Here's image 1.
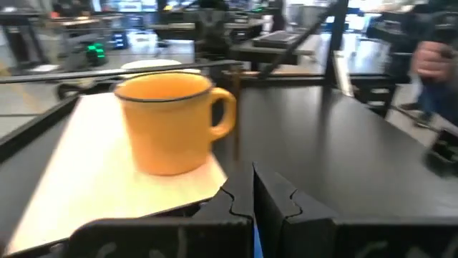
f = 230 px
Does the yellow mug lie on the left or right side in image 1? left
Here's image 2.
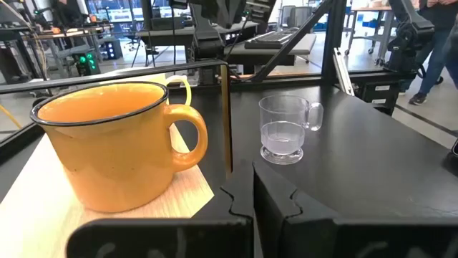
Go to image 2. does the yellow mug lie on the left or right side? left
